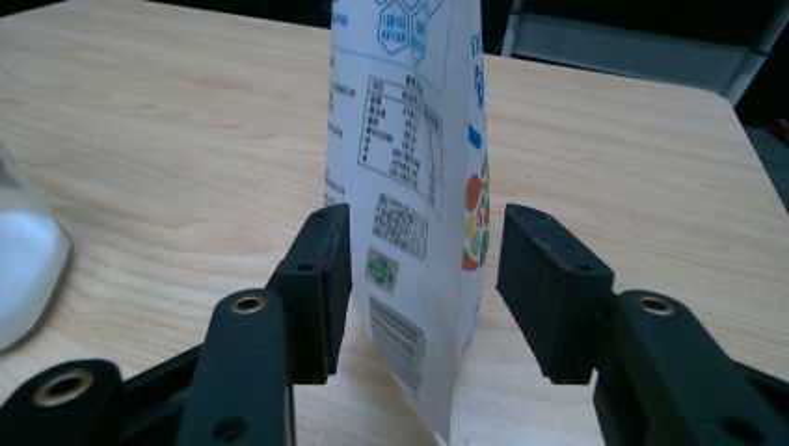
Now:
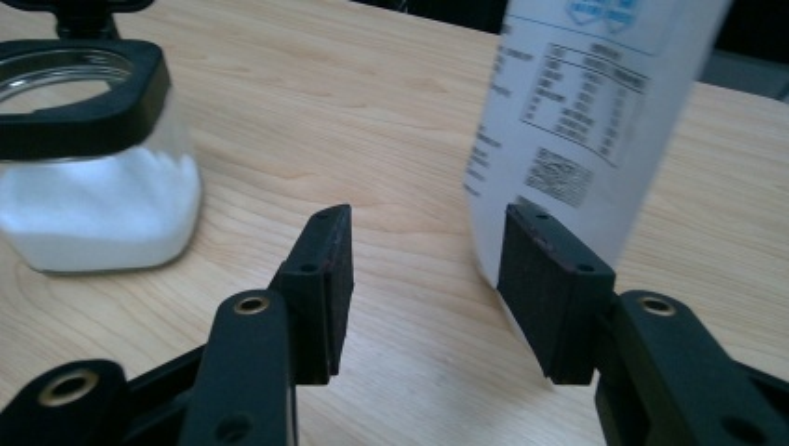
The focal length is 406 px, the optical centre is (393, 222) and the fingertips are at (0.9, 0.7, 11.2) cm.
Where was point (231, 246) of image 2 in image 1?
[96, 316]
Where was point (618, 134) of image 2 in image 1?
[436, 181]
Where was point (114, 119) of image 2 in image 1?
out of view
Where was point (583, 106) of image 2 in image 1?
[409, 146]
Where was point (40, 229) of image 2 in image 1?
out of view
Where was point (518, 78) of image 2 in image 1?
[348, 117]
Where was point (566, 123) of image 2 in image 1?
[399, 166]
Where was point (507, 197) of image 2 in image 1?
[362, 248]
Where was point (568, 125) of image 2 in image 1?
[401, 168]
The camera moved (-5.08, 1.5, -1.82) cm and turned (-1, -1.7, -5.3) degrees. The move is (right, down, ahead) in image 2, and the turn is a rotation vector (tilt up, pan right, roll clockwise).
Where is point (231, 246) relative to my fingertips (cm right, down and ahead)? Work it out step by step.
In image 1: (96, 316)
Lens distortion: small
Without the rotation = (96, 316) rotated by (1, 1.7, 5.3) degrees = (108, 280)
Parallax in x = 108 - 231 = -123 px
Pixels from centre = 108 - 393 = -285 px
Depth = (focal length · move right - pixels from centre · move ahead) / parallax = (406 · (-5.08) - (-285) · (-1.82)) / (-123) = (-2062.48 - 518.7) / (-123) = -2581.18 / (-123) = 21.0 cm
Right of the camera = (x - centre x) · depth / focal length = (231 - 393) · 21.0 / 406 = -8.4 cm
Down from the camera = (y - centre y) · depth / focal length = (246 - 222) · 21.0 / 406 = 1.2 cm
Offset = (right, down, depth) - fingertips = (-8.4, 1.2, 21.0) - (0.9, 0.7, 11.2) = (-9.3, 0.5, 9.8) cm
If I closed now, would that point be between the fingertips? no
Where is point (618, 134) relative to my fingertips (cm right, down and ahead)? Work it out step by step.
In image 1: (436, 181)
Lens distortion: small
Without the rotation = (436, 181) rotated by (1, 1.7, 5.3) degrees = (452, 178)
Parallax in x = 452 - 618 = -166 px
Pixels from centre = 452 - 393 = 59 px
Depth = (focal length · move right - pixels from centre · move ahead) / parallax = (406 · (-5.08) - 59 · (-1.82)) / (-166) = (-2062.48 - (-107.38)) / (-166) = -1955.1 / (-166) = 11.8 cm
Right of the camera = (x - centre x) · depth / focal length = (618 - 393) · 11.8 / 406 = 6.5 cm
Down from the camera = (y - centre y) · depth / focal length = (134 - 222) · 11.8 / 406 = -2.6 cm
Offset = (right, down, depth) - fingertips = (6.5, -2.6, 11.8) - (0.9, 0.7, 11.2) = (5.6, -3.3, 0.6) cm
If I closed now, would that point be between the fingertips? no
